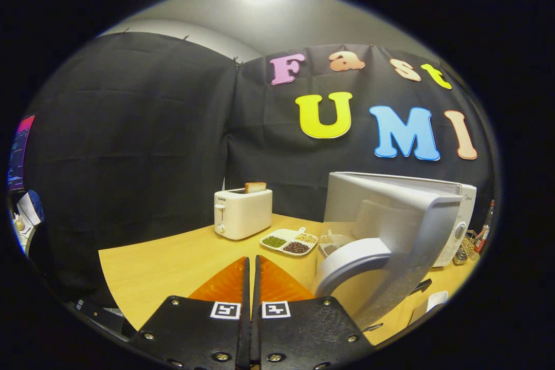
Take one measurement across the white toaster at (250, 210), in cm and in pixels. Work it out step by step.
Real size ≈ 21.1 cm
Edges: (214, 212), (272, 210)
Size in the image = √((272 − 214)² + (212 − 210)²) = 58 px
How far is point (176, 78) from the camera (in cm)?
69.4
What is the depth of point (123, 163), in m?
0.600
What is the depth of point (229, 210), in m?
0.513
